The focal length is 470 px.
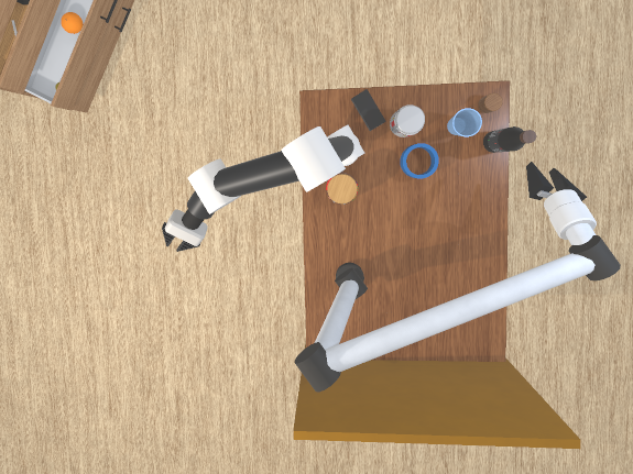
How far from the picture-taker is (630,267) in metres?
2.134

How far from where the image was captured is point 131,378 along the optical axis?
2.287 meters

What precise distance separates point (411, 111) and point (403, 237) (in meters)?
0.363

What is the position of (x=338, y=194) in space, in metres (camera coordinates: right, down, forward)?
(0.058, -0.117, 1.258)

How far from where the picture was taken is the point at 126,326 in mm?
2247

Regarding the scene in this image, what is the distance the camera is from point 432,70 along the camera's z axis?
2.027 meters

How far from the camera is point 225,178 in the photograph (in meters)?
0.852

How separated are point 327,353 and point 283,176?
1.138 ft

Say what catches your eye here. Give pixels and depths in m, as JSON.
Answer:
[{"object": "cylinder", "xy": [490, 103], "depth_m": 1.251}, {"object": "cup", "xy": [465, 122], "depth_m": 1.310}, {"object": "jar", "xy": [341, 188], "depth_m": 1.256}]

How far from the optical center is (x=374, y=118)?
1.284m

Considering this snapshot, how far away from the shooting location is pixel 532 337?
2194 millimetres

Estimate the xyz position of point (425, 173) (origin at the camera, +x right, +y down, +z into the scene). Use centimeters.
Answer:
(30.0, -17.9, 131.4)

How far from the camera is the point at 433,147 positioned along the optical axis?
4.201ft

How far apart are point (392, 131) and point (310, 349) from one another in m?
0.685

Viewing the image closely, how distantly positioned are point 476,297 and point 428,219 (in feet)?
1.520

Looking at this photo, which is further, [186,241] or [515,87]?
[515,87]
